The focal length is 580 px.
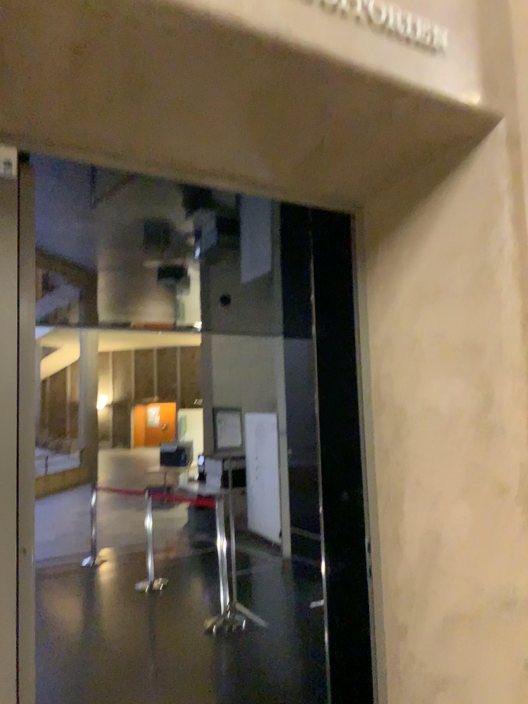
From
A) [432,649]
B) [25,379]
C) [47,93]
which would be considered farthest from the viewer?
[432,649]

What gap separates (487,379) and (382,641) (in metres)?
1.19

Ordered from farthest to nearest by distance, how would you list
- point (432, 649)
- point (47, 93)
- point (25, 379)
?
point (432, 649) → point (25, 379) → point (47, 93)

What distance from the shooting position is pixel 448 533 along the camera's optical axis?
2209 millimetres

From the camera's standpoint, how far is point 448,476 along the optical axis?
7.29ft

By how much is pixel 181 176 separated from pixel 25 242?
0.62m

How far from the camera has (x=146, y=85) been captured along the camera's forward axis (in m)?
1.74

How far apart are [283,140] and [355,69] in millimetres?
388

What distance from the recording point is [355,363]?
2.51 meters

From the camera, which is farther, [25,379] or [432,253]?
[432,253]

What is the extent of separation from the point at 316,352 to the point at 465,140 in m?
1.12

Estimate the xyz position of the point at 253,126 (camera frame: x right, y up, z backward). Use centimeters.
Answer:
(-3, 74, -199)

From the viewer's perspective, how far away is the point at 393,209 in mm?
2445

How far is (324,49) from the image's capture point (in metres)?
1.73

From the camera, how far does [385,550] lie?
241 centimetres

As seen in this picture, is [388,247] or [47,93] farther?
[388,247]

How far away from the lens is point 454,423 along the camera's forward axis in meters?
2.22

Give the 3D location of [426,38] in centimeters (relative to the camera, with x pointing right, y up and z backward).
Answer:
(53, 100, -191)

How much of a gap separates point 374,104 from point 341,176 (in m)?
0.43

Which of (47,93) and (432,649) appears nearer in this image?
(47,93)

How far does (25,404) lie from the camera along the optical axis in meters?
1.85

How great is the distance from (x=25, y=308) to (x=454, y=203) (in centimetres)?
161

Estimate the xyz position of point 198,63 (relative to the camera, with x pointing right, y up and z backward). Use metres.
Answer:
(-0.19, 0.81, -1.68)
